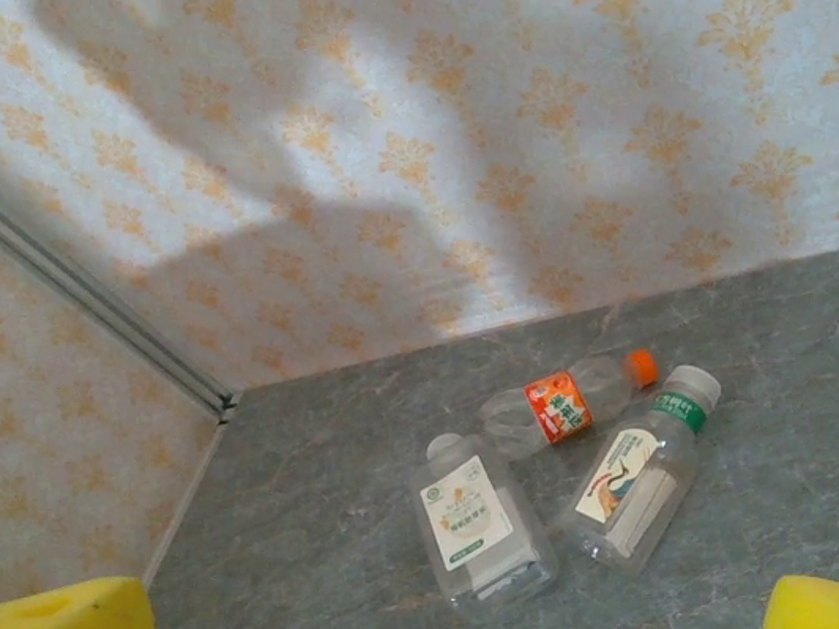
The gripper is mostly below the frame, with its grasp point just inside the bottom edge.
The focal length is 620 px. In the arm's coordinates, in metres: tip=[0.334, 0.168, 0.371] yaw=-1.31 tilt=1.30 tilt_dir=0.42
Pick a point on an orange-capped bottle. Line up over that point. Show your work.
Orange-capped bottle: at (560, 407)
Spot straight below the gripper: below the picture
Offset right in the picture ≈ -0.067 m
Offset up in the picture ≈ 0.309 m
Picture right, in the arm's axes = (cos(yaw), sin(yaw)) = (cos(-1.31), sin(-1.31)) = (0.258, -0.966)
Picture up, in the arm's axes = (-sin(yaw), cos(yaw)) = (0.966, 0.258)
Move = offset right · picture right + offset up · picture up = -0.067 · (0.258, -0.966) + 0.309 · (0.966, 0.258) = (0.281, 0.144) m
New position = tip + move = (0.334, 0.168) + (0.281, 0.144) = (0.615, 0.312) m
Distance to move = √(0.281² + 0.144²) = 0.316 m
Lined up already (within 0.02 m)? 0.316 ≥ 0.02, so no
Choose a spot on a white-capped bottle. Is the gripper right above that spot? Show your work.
White-capped bottle: at (639, 481)
Spot straight below the gripper: below the picture
Offset right in the picture ≈ -0.019 m
Offset up in the picture ≈ 0.213 m
Picture right, in the arm's axes = (cos(yaw), sin(yaw)) = (cos(-1.31), sin(-1.31)) = (0.258, -0.966)
Picture up, in the arm's axes = (-sin(yaw), cos(yaw)) = (0.966, 0.258)
Move = offset right · picture right + offset up · picture up = -0.019 · (0.258, -0.966) + 0.213 · (0.966, 0.258) = (0.201, 0.073) m
New position = tip + move = (0.334, 0.168) + (0.201, 0.073) = (0.535, 0.241) m
Distance to move = √(0.201² + 0.073²) = 0.214 m
Lined up (within 0.02 m)? 0.214 ≥ 0.02, so no
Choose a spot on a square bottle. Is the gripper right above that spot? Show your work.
Square bottle: at (481, 528)
Spot straight below the gripper: below the picture
Offset right in the picture ≈ -0.143 m
Offset up in the picture ≈ 0.215 m
Picture right, in the arm's axes = (cos(yaw), sin(yaw)) = (cos(-1.31), sin(-1.31)) = (0.258, -0.966)
Picture up, in the arm's axes = (-sin(yaw), cos(yaw)) = (0.966, 0.258)
Move = offset right · picture right + offset up · picture up = -0.143 · (0.258, -0.966) + 0.215 · (0.966, 0.258) = (0.171, 0.194) m
New position = tip + move = (0.334, 0.168) + (0.171, 0.194) = (0.505, 0.362) m
Distance to move = √(0.171² + 0.194²) = 0.259 m
Lined up (within 0.02 m)? 0.259 ≥ 0.02, so no
